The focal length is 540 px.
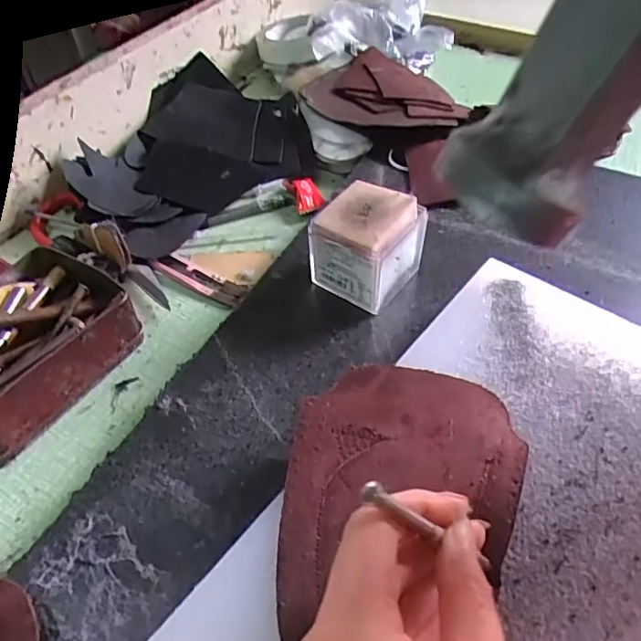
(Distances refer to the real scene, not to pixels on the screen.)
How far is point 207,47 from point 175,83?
2.21 inches

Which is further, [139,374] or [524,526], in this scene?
[139,374]

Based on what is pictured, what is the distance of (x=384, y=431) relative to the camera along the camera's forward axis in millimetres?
263

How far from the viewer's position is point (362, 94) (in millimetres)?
507

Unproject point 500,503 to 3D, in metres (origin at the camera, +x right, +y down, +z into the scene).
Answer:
(0.078, 0.079, 0.235)

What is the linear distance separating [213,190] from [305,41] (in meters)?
0.194

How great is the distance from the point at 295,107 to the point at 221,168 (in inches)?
3.62

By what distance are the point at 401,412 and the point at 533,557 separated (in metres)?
0.084

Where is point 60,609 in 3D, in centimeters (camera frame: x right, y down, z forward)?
(-11.8, 13.1, 24.7)

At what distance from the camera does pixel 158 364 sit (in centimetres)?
36.7

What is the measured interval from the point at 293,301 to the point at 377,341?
0.065m

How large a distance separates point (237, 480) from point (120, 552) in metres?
0.064

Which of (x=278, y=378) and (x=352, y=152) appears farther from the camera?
(x=352, y=152)

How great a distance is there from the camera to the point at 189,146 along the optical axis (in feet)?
1.620

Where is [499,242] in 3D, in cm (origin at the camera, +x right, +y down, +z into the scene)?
(13.0, -5.7, 39.7)

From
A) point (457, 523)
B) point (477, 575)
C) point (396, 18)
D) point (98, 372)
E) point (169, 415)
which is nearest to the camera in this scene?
point (477, 575)

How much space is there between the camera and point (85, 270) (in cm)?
36.9

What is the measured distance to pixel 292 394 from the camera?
1.048ft

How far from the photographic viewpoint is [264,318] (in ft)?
1.175

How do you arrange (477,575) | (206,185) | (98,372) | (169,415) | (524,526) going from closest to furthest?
1. (477,575)
2. (524,526)
3. (169,415)
4. (98,372)
5. (206,185)

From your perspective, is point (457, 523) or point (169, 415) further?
point (169, 415)

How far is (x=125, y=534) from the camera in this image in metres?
0.269

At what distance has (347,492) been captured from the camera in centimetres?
24.3
